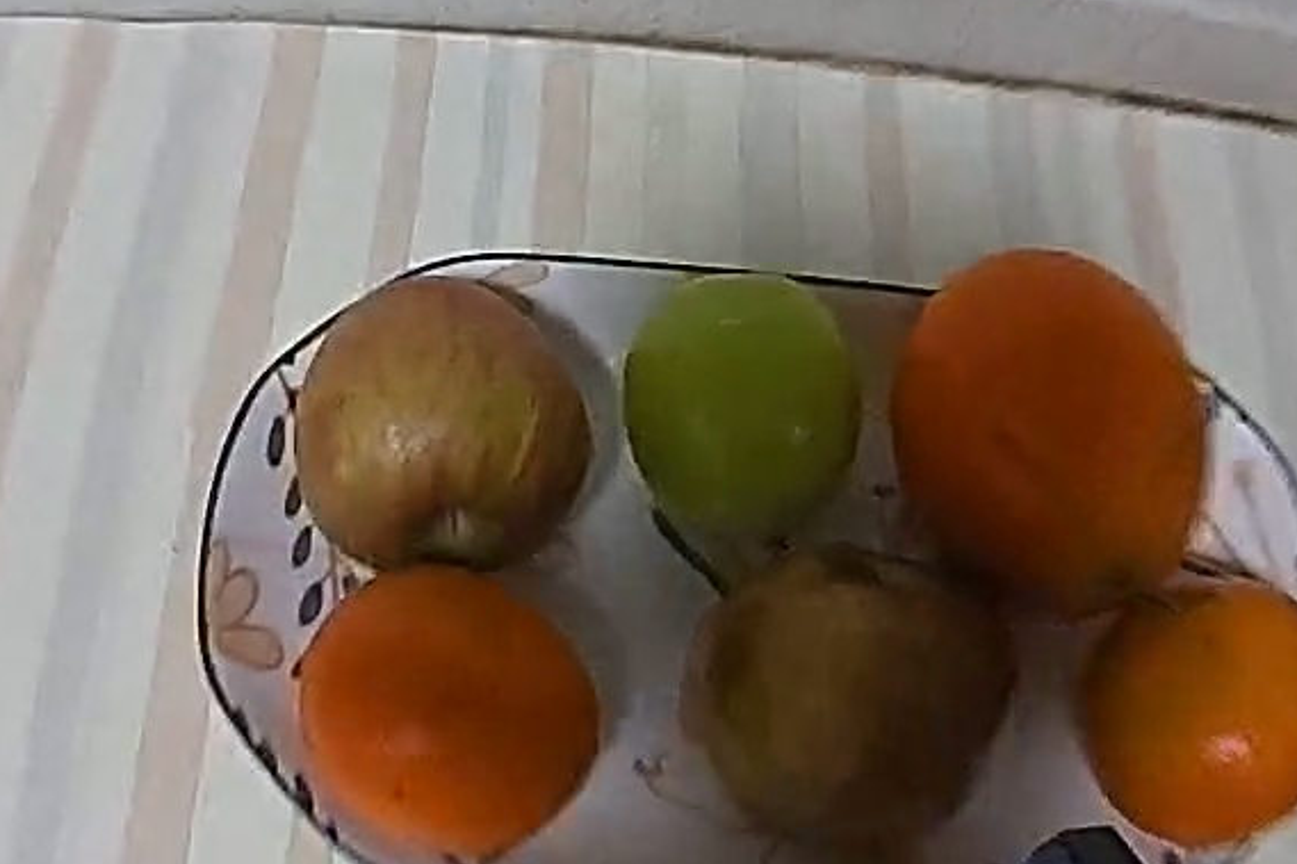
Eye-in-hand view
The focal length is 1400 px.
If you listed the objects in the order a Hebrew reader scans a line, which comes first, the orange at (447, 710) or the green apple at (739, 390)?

the green apple

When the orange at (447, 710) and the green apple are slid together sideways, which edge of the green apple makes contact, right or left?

left

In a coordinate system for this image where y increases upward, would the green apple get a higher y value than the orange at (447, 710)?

yes

